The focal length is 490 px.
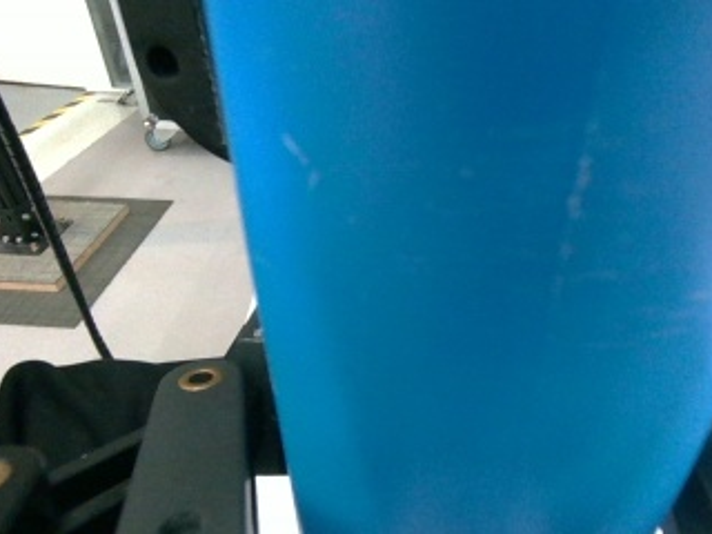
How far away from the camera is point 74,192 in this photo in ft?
5.98

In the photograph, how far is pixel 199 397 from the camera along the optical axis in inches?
2.91

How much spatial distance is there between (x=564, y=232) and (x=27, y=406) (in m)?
0.39

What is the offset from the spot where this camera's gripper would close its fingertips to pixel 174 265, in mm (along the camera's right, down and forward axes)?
(-543, -10, 1337)

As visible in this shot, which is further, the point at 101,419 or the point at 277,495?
the point at 101,419

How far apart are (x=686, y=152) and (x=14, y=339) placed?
1498mm

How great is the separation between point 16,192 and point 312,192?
5.692ft

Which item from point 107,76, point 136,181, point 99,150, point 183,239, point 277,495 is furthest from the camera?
point 107,76

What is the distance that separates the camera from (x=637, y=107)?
0.03m

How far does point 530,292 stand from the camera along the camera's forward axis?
0.04 meters

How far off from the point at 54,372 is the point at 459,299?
1.296ft

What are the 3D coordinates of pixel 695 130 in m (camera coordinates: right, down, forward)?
(0.025, -0.010, 0.034)

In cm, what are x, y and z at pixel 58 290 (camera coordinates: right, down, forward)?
(-81.6, 6.4, 137.9)

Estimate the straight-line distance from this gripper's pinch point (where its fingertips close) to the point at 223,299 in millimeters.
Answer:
1270

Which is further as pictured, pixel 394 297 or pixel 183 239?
pixel 183 239

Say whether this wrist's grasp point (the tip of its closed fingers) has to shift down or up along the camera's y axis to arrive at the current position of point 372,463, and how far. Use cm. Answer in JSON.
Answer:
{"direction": "down", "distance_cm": 1.6}

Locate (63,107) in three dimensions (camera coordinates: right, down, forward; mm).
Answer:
(-1477, -807, 2531)

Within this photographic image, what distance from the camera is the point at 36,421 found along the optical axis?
0.32 meters

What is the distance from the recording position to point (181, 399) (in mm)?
73

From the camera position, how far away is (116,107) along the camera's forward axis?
8.367 feet

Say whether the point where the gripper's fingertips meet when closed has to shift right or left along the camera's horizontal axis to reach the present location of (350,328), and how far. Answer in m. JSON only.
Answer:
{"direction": "left", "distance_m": 0.016}

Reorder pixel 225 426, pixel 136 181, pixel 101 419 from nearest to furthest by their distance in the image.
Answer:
pixel 225 426 → pixel 101 419 → pixel 136 181

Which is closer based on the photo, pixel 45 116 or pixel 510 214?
pixel 510 214

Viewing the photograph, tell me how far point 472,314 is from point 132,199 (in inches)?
75.64

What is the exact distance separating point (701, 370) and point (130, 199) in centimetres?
193.2

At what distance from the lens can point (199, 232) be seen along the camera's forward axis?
5.195 ft

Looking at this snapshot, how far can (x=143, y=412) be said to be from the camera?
0.33 metres
